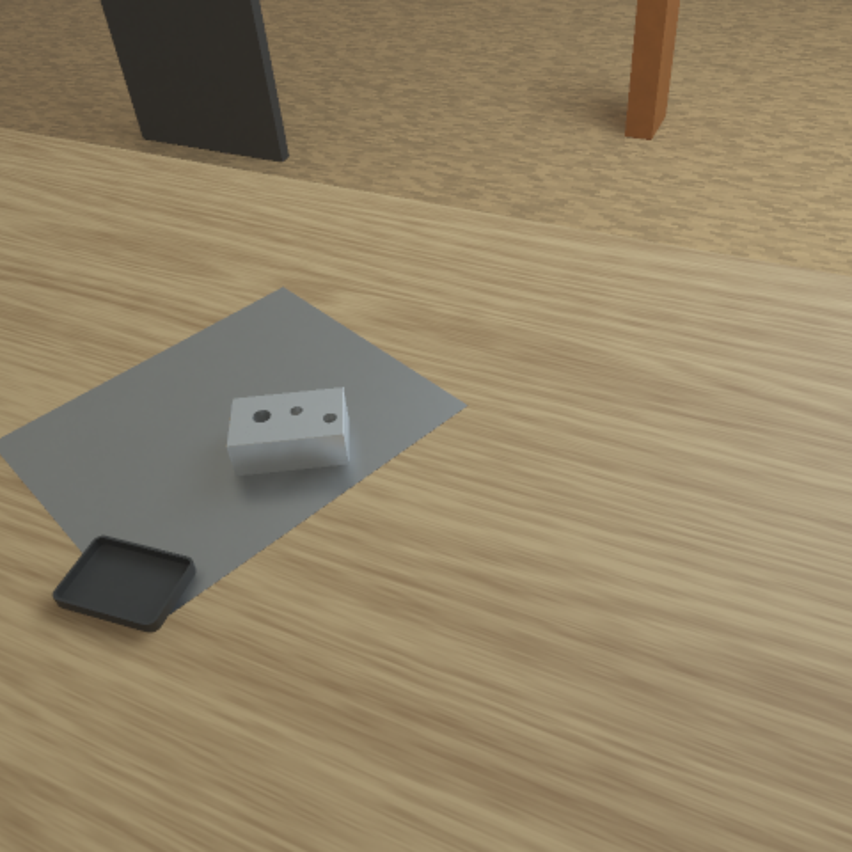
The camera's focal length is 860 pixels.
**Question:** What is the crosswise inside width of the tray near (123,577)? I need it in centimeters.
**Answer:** ~5.8 cm

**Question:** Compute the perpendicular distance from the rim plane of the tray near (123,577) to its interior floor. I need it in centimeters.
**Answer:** ~0.8 cm

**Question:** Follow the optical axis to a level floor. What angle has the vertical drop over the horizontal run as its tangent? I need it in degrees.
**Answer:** ~43°

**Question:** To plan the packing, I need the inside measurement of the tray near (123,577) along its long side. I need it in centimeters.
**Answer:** ~8.4 cm

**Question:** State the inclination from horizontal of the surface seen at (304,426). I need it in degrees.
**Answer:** ~0°

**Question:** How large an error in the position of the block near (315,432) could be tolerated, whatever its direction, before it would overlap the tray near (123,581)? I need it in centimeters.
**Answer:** ~9.3 cm

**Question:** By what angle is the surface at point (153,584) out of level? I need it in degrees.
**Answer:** ~0°

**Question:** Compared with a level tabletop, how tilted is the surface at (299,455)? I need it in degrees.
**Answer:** ~90°

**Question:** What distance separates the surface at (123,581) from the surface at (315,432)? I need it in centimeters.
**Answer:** ~18.5 cm

